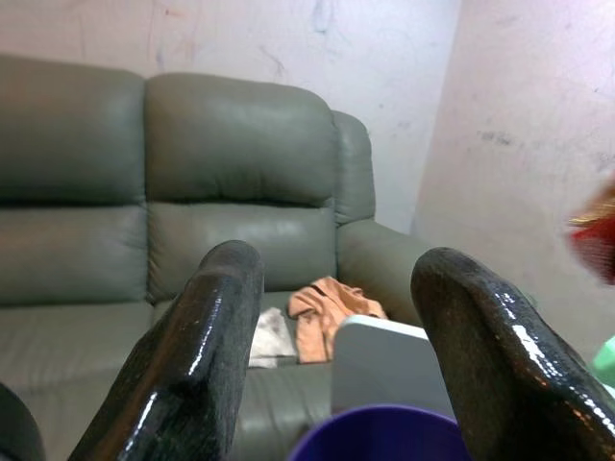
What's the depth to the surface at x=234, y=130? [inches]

Close to 38.2 inches.

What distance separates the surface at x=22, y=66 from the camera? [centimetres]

Roughly 87.4 centimetres.

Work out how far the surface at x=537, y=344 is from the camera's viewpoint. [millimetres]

About 61 millimetres from the camera.

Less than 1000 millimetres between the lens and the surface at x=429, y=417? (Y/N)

Y.

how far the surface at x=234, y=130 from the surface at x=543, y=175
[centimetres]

About 86.0 centimetres.

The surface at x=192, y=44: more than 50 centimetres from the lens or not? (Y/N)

Y.

